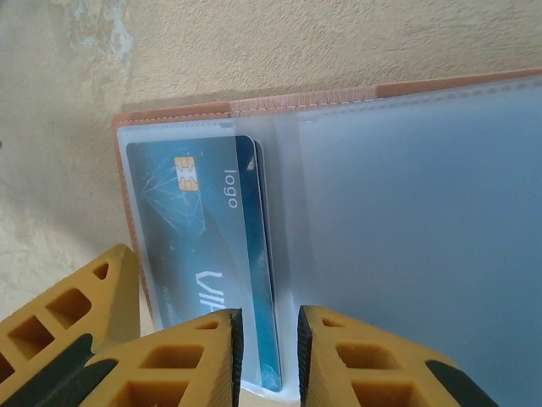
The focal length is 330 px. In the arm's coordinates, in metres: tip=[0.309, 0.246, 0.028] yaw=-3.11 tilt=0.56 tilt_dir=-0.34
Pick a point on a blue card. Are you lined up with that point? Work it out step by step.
Blue card: pixel (196, 186)
Going straight down, the gripper lands at: (298, 294)
Gap right in the picture ≈ -0.031 m
Gap up in the picture ≈ 0.035 m
Picture right, in the arm's axes = (cos(yaw), sin(yaw)) = (cos(-3.11), sin(-3.11)) = (-1.000, -0.032)
Picture up, in the arm's axes = (-sin(yaw), cos(yaw)) = (0.032, -1.000)
Move = gap right × picture right + gap up × picture up = -0.031 × (-1.000, -0.032) + 0.035 × (0.032, -1.000) = (0.032, -0.034) m
New position = tip + move = (0.309, 0.246) + (0.032, -0.034) = (0.341, 0.212) m
Length of the move = √(0.032² + (-0.034)²) = 0.047 m
Lined up (within 0.02 m)? 0.047 ≥ 0.02, so no
